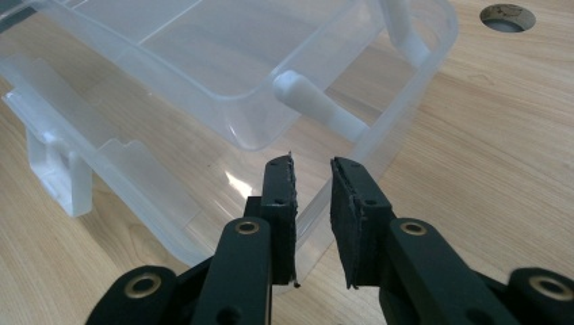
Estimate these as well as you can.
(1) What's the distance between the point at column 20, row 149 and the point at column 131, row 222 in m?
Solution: 0.162m.
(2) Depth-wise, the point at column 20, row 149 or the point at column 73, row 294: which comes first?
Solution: The point at column 73, row 294.
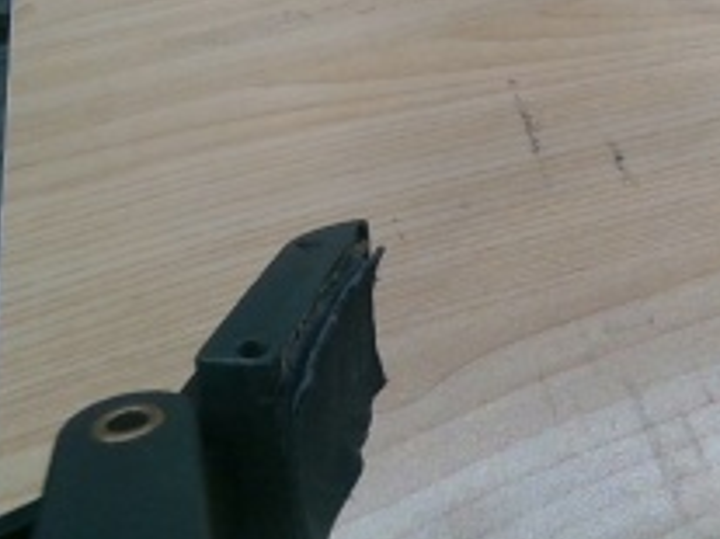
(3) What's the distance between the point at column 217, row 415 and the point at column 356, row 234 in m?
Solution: 0.033m.
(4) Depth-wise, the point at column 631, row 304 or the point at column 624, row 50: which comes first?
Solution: The point at column 631, row 304.
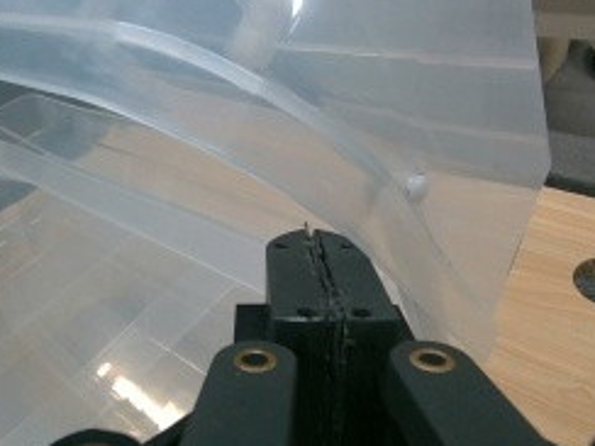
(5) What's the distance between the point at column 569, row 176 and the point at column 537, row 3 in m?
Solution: 0.429m.
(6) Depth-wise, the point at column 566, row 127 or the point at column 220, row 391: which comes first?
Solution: The point at column 220, row 391.
